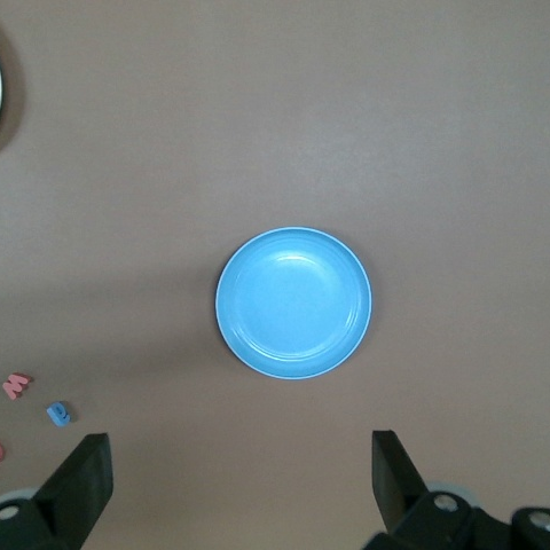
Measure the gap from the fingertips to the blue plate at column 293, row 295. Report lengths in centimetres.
42.1

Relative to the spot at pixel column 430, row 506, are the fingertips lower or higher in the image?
higher

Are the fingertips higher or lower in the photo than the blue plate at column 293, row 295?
lower

